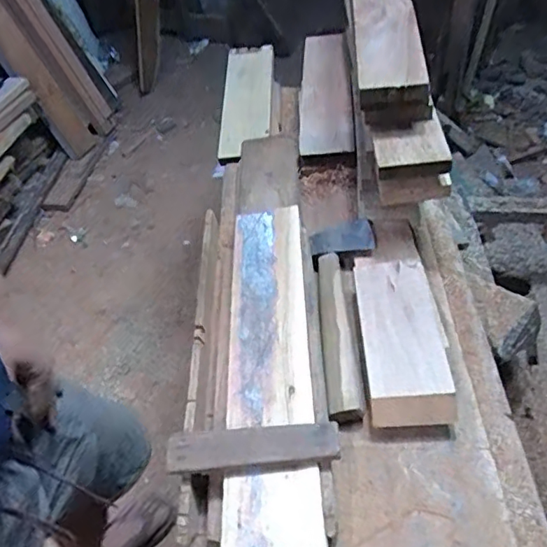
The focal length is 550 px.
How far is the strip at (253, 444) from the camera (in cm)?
60.2
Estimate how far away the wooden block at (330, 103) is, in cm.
117.9
